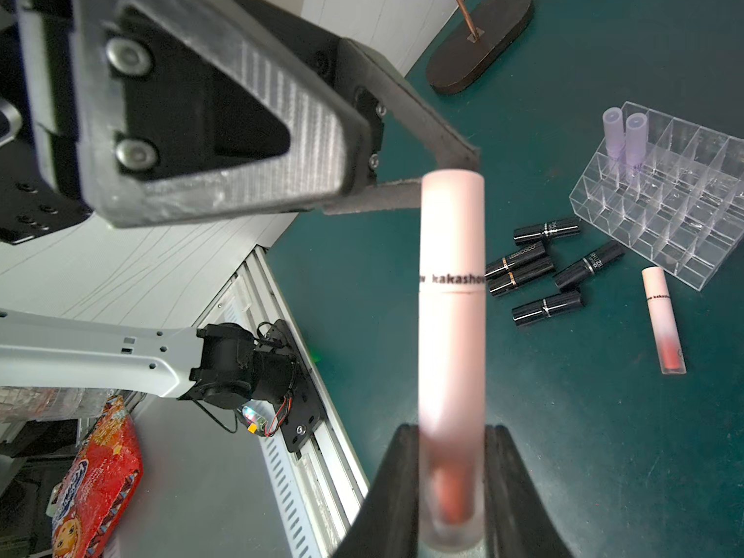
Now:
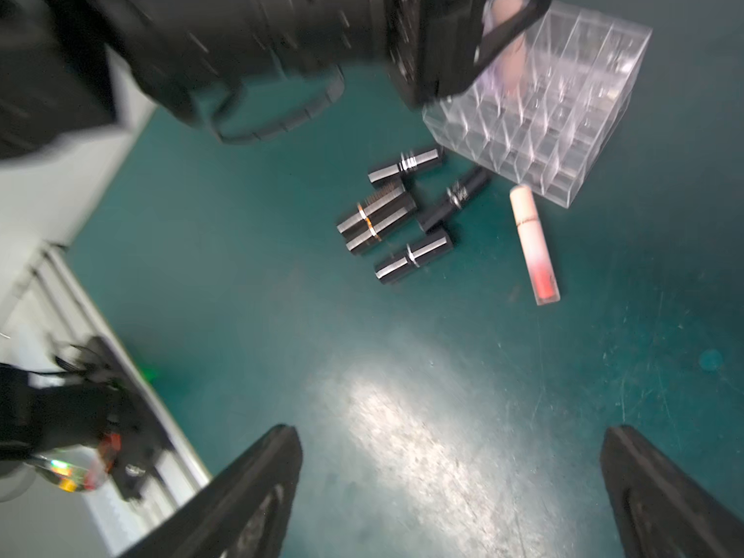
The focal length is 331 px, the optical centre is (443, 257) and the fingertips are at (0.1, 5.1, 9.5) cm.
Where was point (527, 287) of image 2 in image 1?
[653, 356]
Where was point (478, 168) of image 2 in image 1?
[614, 243]
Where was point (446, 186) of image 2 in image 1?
[583, 255]
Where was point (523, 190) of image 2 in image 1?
[656, 268]
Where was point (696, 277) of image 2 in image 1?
out of view
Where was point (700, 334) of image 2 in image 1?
out of view
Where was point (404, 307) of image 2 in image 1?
[532, 349]
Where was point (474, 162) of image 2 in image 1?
[609, 236]
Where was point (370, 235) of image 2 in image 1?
[509, 283]
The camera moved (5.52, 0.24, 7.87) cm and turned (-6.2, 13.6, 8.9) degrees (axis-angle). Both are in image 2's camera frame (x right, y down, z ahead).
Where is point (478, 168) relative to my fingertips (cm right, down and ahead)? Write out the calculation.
Match in image 1: (614, 243)
Lens distortion: small
Corrected for the turn = (614, 243) rotated by (6.2, -13.6, -8.9) degrees = (519, 191)
Disparity in x = 519 − 478 = 41 px
Pixels from centre = 519 − 443 = 76 px
Depth = (focal length × move right − pixels from centre × move ahead) ÷ disparity = (331 × 5.52 − 76 × 7.87) ÷ 41 = (1827.12 − 598.12) ÷ 41 = 1229 ÷ 41 = 30.0 cm
Right of the camera ≈ 3.1 cm
Down from the camera ≈ -7.6 cm
Offset = (right, down, depth) − fingertips = (3.1, -7.6, 30.0) − (0.1, 5.1, 9.5) = (3.0, -12.7, 20.5) cm
If I closed now, would that point be between the fingertips? no
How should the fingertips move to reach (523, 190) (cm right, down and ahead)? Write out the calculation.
Match in image 1: (656, 268)
Lens distortion: small
Corrected for the turn = (656, 268) rotated by (6.2, -13.6, -8.9) degrees = (556, 209)
Disparity in x = 556 − 523 = 33 px
Pixels from centre = 556 − 443 = 113 px
Depth = (focal length × move right − pixels from centre × move ahead) ÷ disparity = (331 × 5.52 − 113 × 7.87) ÷ 33 = (1827.12 − 889.31) ÷ 33 = 937.81 ÷ 33 = 28.4 cm
Right of the camera ≈ 6.8 cm
Down from the camera ≈ -5.4 cm
Offset = (right, down, depth) − fingertips = (6.8, -5.4, 28.4) − (0.1, 5.1, 9.5) = (6.7, -10.5, 18.9) cm
If I closed now, would that point be between the fingertips? no
